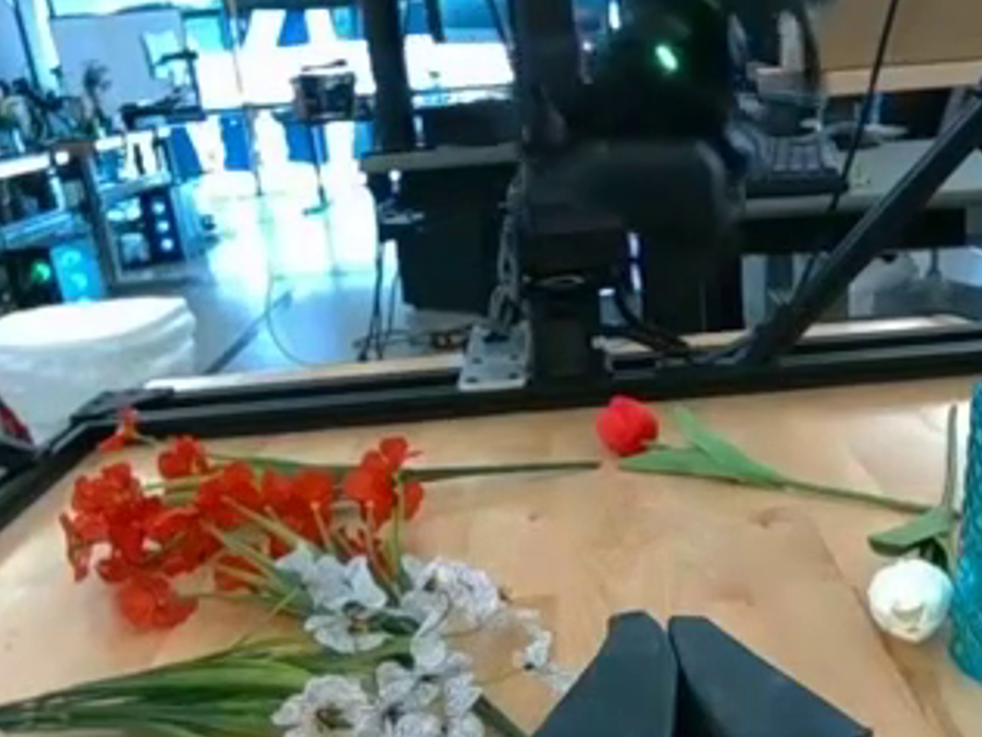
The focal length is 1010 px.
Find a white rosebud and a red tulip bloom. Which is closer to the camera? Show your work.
White rosebud: pixel (915, 586), depth ≈ 43.4 cm
Red tulip bloom: pixel (629, 427), depth ≈ 66.4 cm
Compare the depths: 43.4 < 66.4
Closer to the camera: white rosebud
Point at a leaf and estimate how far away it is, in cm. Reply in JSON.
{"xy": [927, 527], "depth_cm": 51.5}
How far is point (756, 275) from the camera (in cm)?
132.0
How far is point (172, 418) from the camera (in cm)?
76.9
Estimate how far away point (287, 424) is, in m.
0.77
